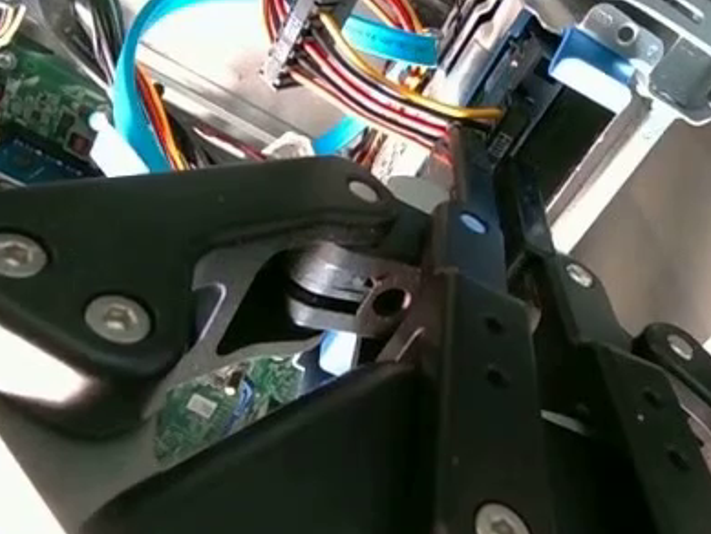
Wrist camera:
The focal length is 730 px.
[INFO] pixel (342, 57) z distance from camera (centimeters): 14.6
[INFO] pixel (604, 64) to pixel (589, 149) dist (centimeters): 2.2
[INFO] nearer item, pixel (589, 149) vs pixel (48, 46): pixel (589, 149)
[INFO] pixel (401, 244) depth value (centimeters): 11.6
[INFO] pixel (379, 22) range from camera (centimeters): 18.1
